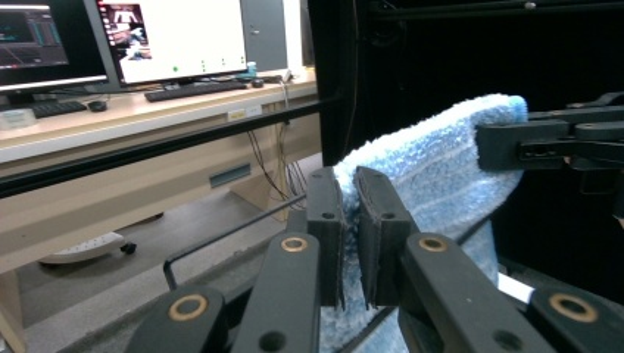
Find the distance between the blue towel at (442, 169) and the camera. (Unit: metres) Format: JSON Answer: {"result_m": 0.15}
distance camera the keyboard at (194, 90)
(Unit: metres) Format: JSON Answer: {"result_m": 1.43}
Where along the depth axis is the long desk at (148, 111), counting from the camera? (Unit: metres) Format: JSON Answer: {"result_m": 1.18}
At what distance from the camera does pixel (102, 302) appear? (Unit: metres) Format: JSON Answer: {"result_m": 1.30}
